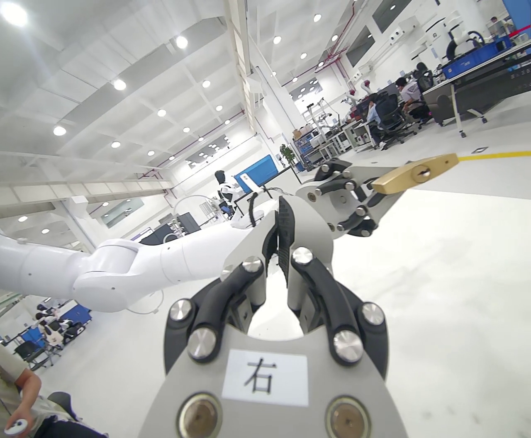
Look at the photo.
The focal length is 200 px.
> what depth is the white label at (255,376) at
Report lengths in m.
0.053 meters
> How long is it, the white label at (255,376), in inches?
0.9 inches
